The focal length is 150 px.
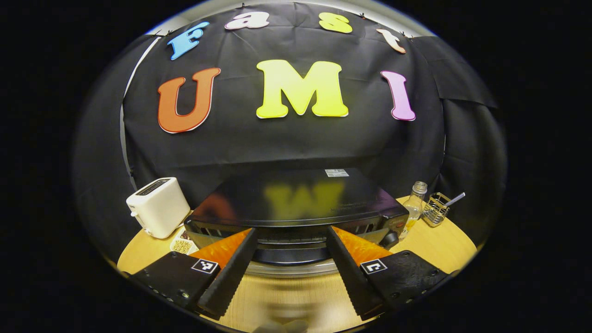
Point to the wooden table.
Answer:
(443, 240)

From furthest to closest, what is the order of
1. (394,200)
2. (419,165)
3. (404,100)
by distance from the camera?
(419,165) > (404,100) > (394,200)

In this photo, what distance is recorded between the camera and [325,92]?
17.45 inches

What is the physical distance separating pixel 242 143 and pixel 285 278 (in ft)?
1.437

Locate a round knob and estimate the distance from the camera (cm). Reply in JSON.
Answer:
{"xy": [391, 238], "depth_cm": 15.6}

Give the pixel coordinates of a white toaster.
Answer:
(158,213)

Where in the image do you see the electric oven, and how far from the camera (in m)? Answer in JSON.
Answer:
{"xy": [296, 203], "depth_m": 0.194}

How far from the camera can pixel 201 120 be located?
0.411 m

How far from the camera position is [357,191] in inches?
8.47

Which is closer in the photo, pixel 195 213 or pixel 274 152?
pixel 195 213

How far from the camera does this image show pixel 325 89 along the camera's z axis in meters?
0.440

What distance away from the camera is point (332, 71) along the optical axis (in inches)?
16.53

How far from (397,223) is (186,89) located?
28.81 inches

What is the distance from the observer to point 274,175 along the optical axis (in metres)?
0.313

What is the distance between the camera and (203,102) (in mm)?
396

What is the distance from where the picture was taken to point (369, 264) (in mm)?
63

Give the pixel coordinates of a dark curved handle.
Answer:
(291, 254)

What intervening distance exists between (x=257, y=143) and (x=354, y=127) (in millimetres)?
343

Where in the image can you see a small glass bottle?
(416, 206)

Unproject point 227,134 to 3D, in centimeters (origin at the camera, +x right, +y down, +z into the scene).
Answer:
(-22.2, -13.2, 43.9)

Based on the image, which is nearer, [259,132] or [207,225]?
[207,225]

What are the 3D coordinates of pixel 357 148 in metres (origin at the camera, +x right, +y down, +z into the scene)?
(0.230, -0.090, 0.500)

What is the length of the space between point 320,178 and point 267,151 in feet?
0.818
